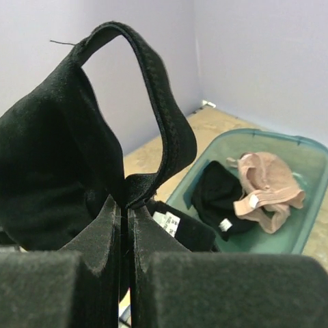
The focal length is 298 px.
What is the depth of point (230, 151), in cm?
71.0
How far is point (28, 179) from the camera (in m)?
0.14
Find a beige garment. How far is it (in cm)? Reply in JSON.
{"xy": [263, 180], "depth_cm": 60.8}
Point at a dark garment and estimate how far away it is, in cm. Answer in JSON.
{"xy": [215, 192], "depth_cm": 62.9}
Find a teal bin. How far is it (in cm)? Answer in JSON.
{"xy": [311, 160], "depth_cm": 62.1}
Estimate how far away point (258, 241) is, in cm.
57.4
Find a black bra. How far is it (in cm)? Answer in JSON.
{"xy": [52, 171], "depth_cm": 13.7}
